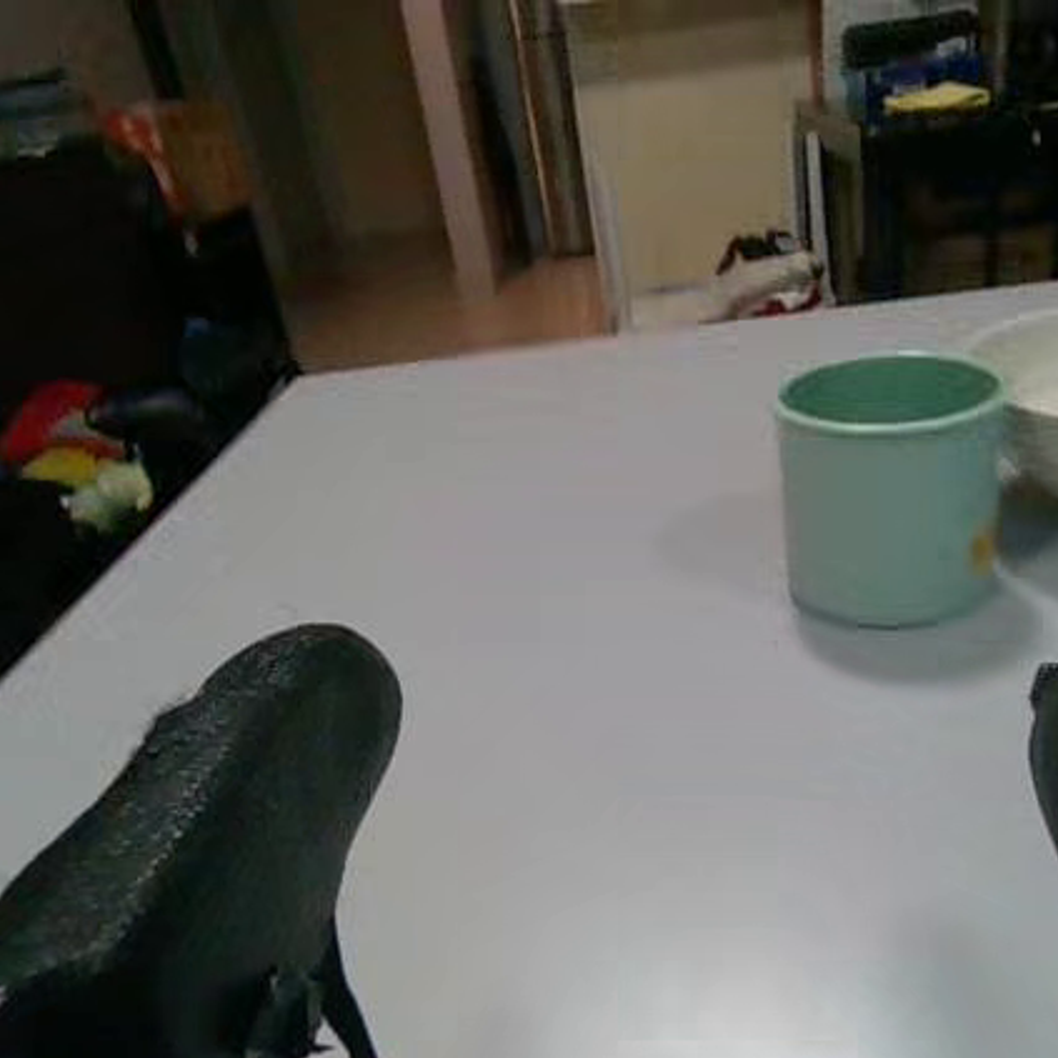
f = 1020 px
From the image, the width of the cup is estimated at 7.6 centimeters.
The distance from the camera to the cup is 33.6 centimeters.
